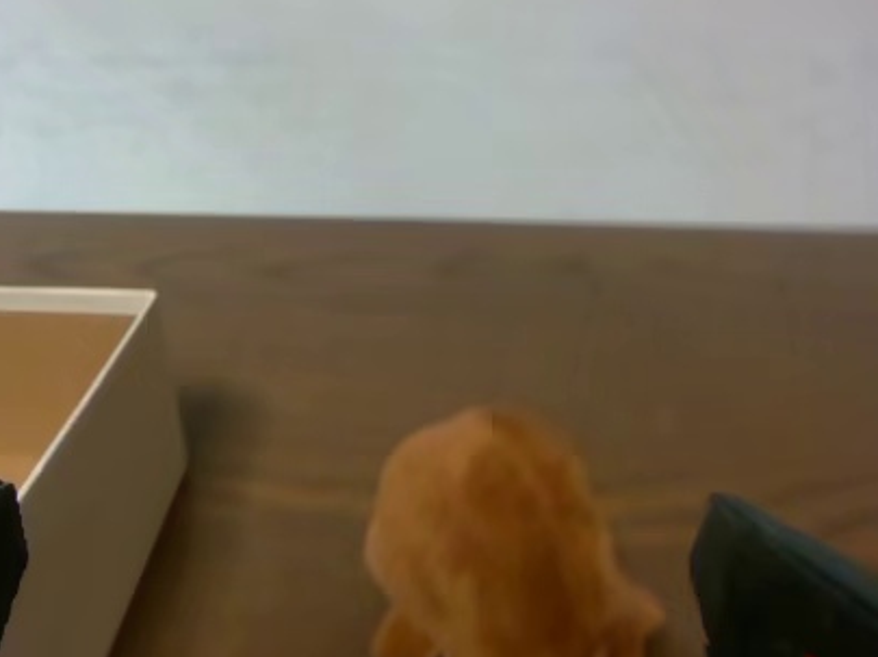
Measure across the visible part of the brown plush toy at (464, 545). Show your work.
Actual size ≈ 8.8 cm
Opposite edges: (367, 545), (610, 545)
Apparent size = 610 − 367 = 243 px
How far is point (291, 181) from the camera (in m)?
0.612
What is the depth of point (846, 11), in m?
0.497
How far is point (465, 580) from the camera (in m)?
0.222
